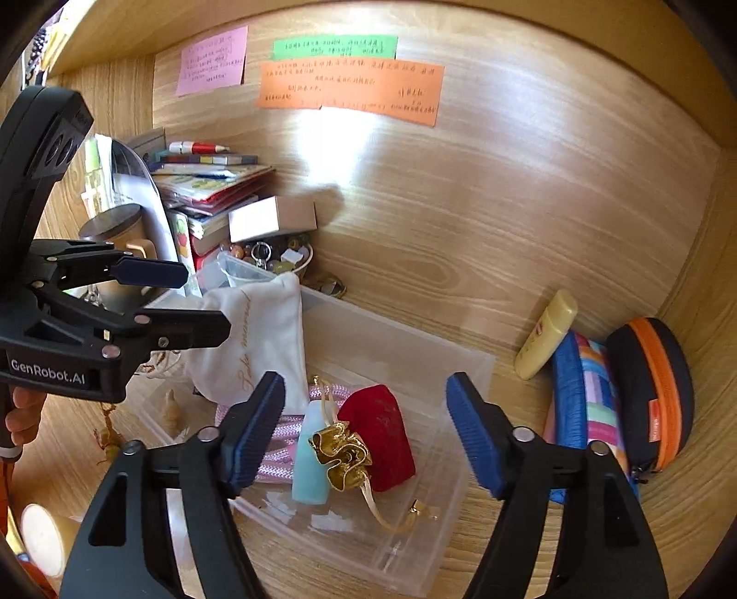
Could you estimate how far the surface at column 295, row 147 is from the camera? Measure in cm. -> 28.1 centimeters
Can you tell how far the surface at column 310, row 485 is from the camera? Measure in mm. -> 141 millimeters
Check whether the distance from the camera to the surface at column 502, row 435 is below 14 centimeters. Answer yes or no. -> yes
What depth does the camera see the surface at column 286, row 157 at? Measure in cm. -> 29.1 centimeters
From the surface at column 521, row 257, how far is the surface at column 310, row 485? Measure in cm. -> 27.1 centimeters
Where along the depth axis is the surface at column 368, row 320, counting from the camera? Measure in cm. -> 21.4 centimeters
